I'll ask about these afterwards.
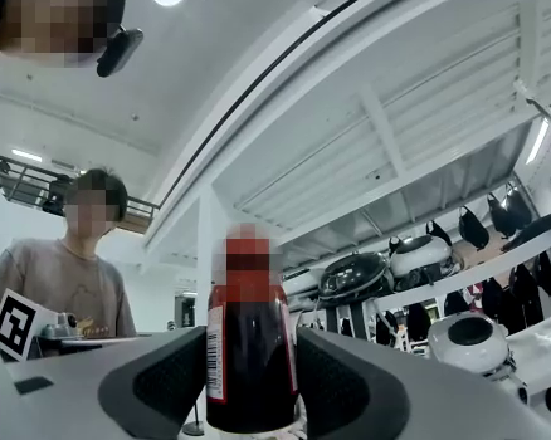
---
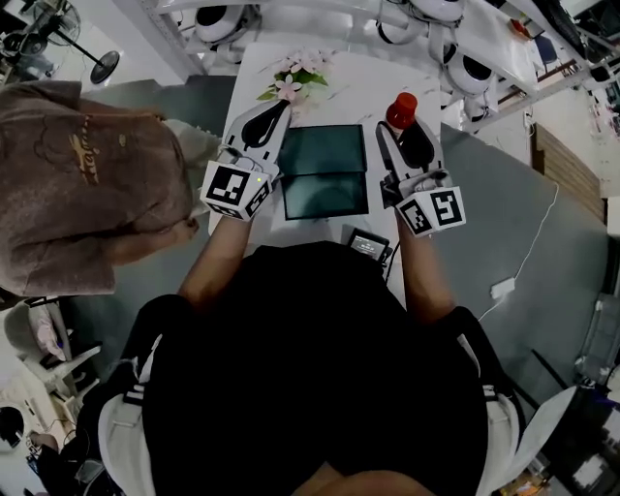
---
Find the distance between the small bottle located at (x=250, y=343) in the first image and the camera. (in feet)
0.3 ft
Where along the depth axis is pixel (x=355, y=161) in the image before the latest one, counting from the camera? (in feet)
6.7 ft
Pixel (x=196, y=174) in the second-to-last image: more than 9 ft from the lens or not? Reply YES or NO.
NO
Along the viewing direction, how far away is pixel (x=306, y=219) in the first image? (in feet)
9.8 ft
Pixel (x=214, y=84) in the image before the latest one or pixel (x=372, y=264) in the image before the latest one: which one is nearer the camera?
pixel (x=372, y=264) in the image before the latest one
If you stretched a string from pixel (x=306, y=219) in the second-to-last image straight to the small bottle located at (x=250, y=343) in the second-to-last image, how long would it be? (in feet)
9.7 ft
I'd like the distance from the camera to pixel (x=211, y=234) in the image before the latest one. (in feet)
4.7 ft
